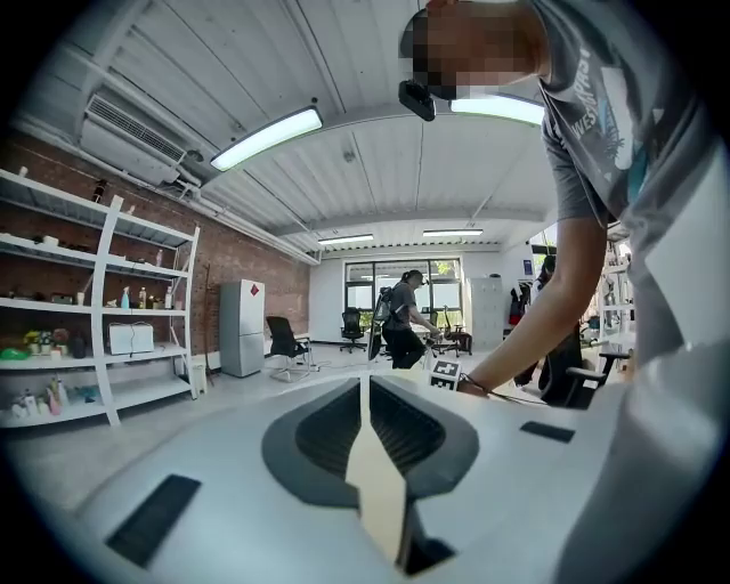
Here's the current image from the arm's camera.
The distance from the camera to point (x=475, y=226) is 12 feet.
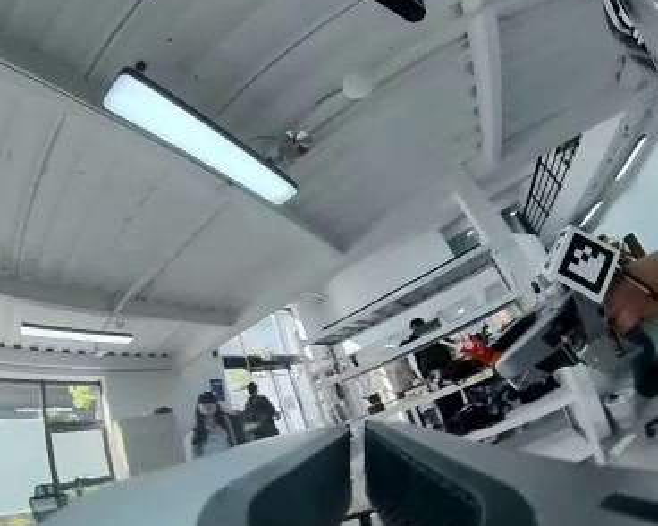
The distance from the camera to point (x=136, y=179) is 6 feet.
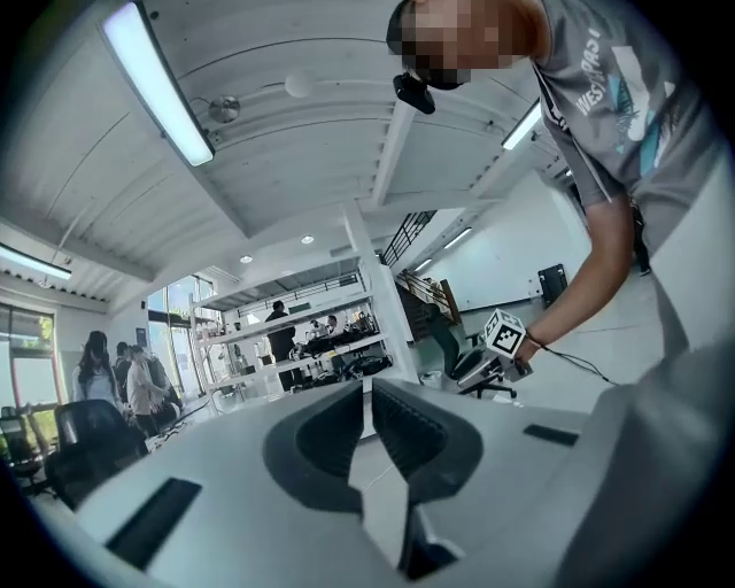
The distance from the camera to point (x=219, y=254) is 7 feet.
